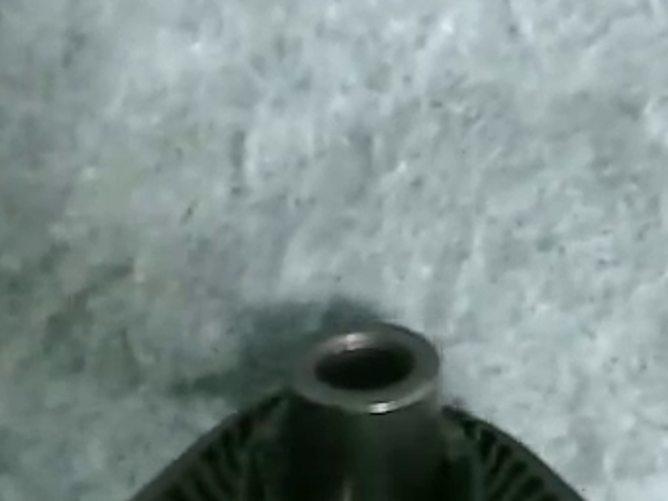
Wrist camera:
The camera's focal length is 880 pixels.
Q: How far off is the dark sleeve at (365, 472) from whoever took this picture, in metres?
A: approx. 0.107 meters
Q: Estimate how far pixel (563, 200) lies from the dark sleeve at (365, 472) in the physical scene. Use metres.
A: approx. 0.049 meters
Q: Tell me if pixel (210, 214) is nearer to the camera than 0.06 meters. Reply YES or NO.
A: NO
